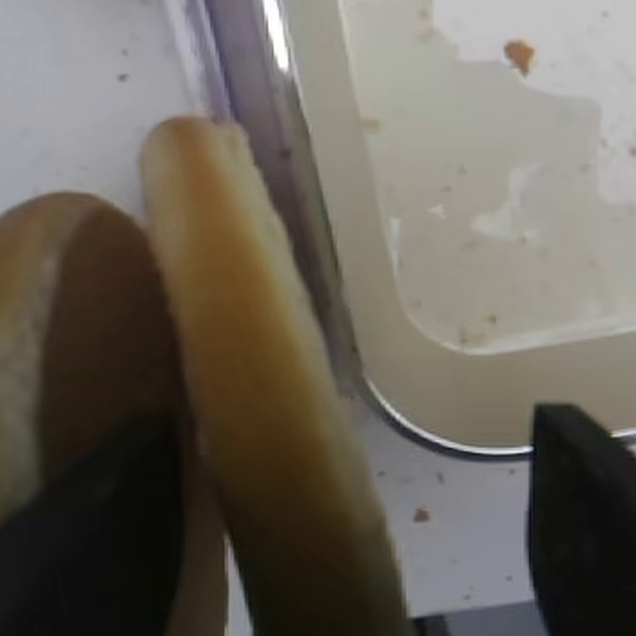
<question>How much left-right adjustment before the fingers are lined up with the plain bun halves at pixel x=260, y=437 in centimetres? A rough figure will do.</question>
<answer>1 cm left</answer>
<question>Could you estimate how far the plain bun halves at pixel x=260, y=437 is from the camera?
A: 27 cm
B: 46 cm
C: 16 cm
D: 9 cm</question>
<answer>D</answer>
